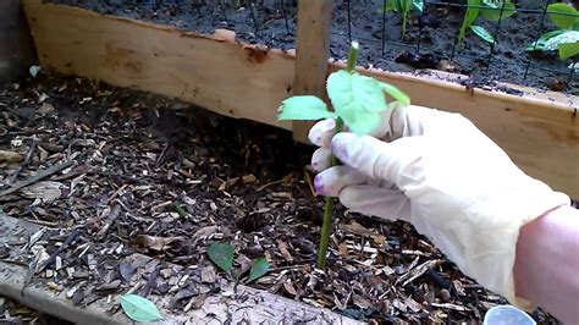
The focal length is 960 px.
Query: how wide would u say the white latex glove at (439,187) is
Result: 8.1 cm
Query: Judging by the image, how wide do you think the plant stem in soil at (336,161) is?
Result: 0.6 cm
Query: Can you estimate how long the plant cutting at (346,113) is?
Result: 15.1 cm
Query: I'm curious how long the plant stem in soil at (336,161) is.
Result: 18.7 cm
